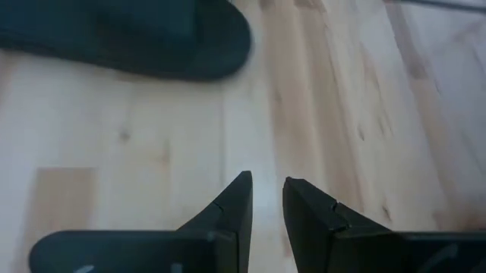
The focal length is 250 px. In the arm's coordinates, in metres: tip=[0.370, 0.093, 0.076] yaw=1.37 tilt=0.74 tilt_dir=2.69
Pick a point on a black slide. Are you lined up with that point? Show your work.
Black slide: at (172, 39)
Where the gripper would land if lowered straight down: (231, 200)
Offset right in the picture ≈ -0.054 m
Offset up in the picture ≈ 0.109 m
Picture right, in the arm's axes = (cos(yaw), sin(yaw)) = (cos(1.37), sin(1.37)) = (0.199, 0.980)
Picture up, in the arm's axes = (-sin(yaw), cos(yaw)) = (-0.980, 0.199)
Move = offset right × picture right + offset up × picture up = -0.054 × (0.199, 0.980) + 0.109 × (-0.980, 0.199) = (-0.118, -0.031) m
Target = tip + move = (0.370, 0.093) + (-0.118, -0.031) = (0.252, 0.062) m
Length of the move = √((-0.118)² + (-0.031)²) = 0.122 m
Lined up (within 0.02 m)? 0.122 ≥ 0.02, so no
